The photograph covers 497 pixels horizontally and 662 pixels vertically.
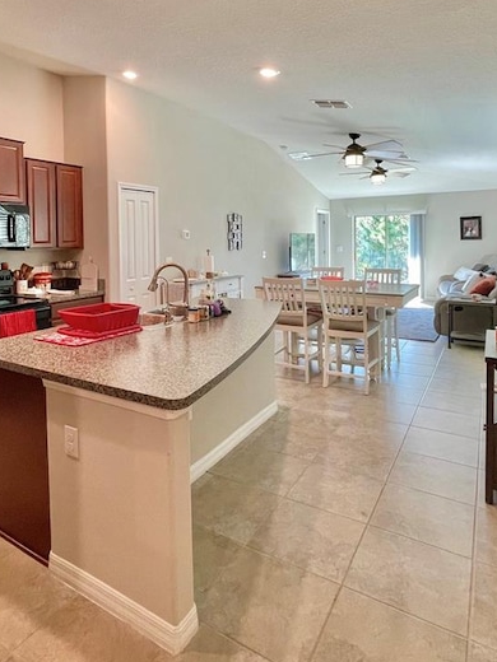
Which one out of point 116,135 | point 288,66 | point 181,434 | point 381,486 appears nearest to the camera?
point 181,434

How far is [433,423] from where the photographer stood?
150 inches

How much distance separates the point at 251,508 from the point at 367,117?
4.19 m

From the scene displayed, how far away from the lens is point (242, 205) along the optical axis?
694cm

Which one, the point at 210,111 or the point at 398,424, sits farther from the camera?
the point at 210,111

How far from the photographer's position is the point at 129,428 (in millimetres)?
1688

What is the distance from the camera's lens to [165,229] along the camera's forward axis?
5360 millimetres

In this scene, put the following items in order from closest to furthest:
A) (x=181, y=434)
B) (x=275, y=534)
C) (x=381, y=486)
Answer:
1. (x=181, y=434)
2. (x=275, y=534)
3. (x=381, y=486)

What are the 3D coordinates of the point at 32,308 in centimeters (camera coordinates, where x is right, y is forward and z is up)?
(-193, 392, 22)

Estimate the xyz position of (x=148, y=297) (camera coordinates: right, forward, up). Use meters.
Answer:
(-1.16, 5.14, 0.42)

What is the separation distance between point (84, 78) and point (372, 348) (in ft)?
13.6

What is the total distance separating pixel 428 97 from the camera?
4.00m

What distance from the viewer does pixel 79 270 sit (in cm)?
479

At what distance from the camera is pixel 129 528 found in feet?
5.90

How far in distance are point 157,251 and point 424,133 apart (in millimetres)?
3504

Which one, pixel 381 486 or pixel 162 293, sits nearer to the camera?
pixel 381 486

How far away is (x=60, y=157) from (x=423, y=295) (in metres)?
8.55

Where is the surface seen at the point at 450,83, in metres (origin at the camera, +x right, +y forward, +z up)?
(1.63, 3.60, 2.03)

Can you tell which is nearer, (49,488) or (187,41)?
(49,488)

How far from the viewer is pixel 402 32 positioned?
8.96 ft

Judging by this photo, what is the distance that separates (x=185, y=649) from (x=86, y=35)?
11.9 ft

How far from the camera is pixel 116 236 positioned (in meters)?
4.63

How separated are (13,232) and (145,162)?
68.0 inches
